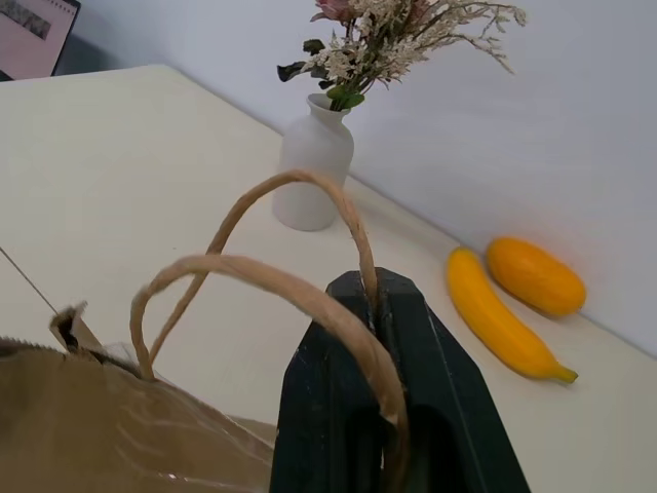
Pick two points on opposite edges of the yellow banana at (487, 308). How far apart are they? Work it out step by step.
Real size ≈ 15.2 cm
Opposite edges: (447, 261), (546, 378)
Apparent size = √((546 − 447)² + (378 − 261)²) = 153 px
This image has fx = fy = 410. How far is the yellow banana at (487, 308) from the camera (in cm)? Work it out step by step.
Distance = focal length × real size ÷ apparent size = 410 × 15.2 ÷ 153 = 40.7 cm
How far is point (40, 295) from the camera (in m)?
0.322
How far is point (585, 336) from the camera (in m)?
0.451
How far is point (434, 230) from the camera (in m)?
0.545
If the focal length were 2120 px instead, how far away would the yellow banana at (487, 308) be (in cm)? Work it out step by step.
Distance = focal length × real size ÷ apparent size = 2120 × 15.2 ÷ 153 = 210.6 cm
